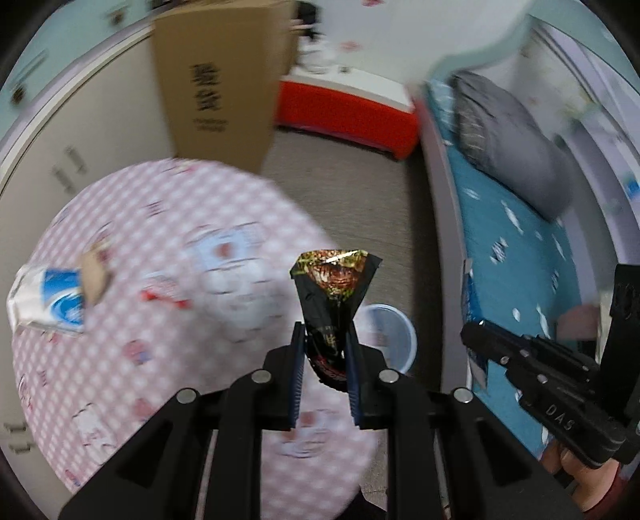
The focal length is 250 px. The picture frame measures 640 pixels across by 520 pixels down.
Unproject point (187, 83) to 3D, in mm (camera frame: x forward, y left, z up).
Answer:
(614, 500, 679)

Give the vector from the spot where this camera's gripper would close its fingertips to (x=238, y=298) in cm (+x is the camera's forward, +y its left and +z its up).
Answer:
(11.3, 8.6, 0.3)

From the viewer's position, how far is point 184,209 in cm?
26.2

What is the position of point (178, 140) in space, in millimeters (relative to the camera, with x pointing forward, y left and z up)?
(891, 668, 591)

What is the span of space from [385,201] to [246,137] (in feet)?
2.544

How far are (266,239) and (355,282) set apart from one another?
0.577 feet

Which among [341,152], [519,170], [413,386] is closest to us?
[413,386]

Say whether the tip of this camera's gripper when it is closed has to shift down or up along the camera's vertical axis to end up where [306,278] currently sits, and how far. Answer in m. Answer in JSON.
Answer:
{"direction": "up", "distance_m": 0.030}

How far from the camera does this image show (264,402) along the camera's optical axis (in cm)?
7.1

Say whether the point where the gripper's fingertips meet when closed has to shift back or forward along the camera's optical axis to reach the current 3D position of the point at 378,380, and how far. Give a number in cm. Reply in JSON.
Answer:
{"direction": "back", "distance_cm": 5.6}

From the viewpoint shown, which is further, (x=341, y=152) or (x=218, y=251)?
(x=341, y=152)

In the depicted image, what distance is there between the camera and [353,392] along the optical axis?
0.077 meters

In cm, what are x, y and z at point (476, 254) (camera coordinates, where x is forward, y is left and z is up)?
(72.3, -52.7, 4.4)

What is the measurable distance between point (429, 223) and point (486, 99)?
2.613ft

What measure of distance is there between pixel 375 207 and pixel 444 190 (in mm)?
399

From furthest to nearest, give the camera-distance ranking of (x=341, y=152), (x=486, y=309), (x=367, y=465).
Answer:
(x=341, y=152)
(x=486, y=309)
(x=367, y=465)

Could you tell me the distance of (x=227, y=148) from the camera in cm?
95.3

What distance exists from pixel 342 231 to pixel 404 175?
2.015 ft

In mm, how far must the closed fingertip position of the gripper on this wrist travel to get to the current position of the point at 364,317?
143

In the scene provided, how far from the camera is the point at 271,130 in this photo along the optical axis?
1091 millimetres

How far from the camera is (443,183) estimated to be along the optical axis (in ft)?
3.005

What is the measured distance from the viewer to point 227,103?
73.2 centimetres

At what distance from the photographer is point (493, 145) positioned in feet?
2.537

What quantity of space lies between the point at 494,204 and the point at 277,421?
3.785 ft

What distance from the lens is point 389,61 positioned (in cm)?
102.2

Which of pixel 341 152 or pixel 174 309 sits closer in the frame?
pixel 174 309

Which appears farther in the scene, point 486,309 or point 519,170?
point 519,170
